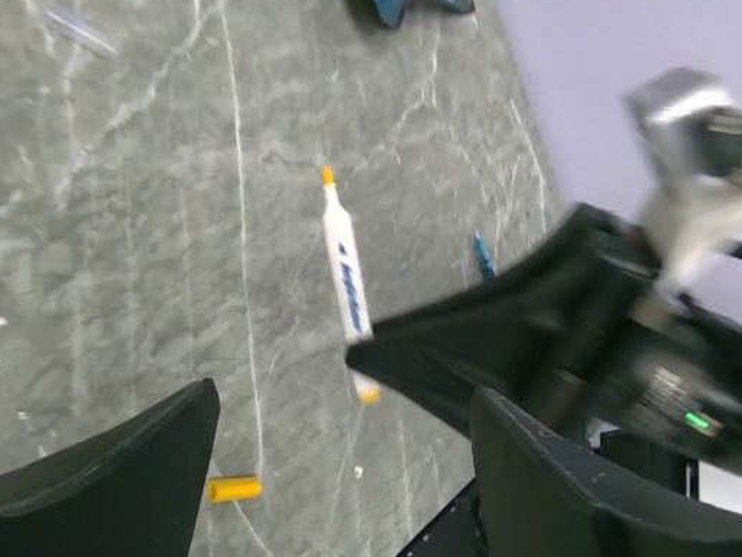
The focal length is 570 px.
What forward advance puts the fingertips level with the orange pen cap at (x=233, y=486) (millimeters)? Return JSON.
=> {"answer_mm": 61}
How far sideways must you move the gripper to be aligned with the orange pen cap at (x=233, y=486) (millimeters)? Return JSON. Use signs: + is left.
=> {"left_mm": 74}
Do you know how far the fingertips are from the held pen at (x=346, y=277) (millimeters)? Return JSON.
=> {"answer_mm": 102}
